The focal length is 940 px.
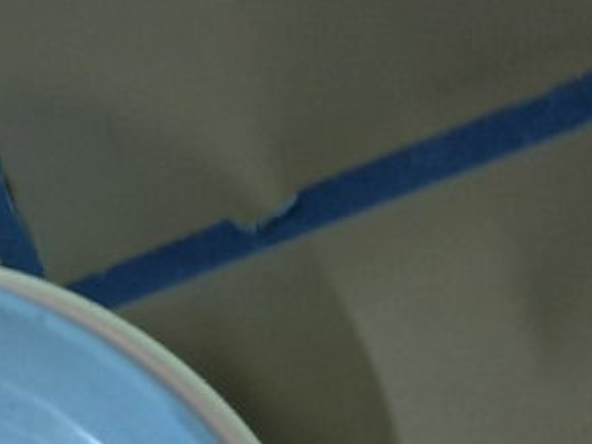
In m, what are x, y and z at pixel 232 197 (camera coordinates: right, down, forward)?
(-0.015, -0.006, 0.225)

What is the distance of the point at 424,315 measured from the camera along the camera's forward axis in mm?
220

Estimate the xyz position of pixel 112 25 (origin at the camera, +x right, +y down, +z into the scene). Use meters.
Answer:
(-0.044, -0.047, 0.227)

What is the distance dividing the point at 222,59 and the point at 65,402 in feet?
0.289

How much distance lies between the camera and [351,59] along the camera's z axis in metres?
0.219

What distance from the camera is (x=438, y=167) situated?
0.714 feet

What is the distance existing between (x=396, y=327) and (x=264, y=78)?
0.215ft

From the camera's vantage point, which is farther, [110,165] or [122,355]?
[110,165]

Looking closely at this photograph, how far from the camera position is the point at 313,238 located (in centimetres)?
22.3

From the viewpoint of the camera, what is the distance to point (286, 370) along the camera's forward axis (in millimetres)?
225

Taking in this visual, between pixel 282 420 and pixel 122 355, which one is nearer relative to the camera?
pixel 122 355

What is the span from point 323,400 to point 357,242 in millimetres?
39

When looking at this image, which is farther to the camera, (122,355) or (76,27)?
(76,27)

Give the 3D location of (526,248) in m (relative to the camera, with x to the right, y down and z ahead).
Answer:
(0.051, 0.006, 0.216)

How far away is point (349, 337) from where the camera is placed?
222mm

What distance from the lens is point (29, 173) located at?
23.2 cm

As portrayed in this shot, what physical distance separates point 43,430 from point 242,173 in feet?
0.255

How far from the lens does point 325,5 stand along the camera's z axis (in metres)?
0.219

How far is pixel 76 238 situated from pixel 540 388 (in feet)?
0.379

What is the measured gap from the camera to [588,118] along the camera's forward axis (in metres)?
0.213

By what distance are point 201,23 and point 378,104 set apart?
0.149ft
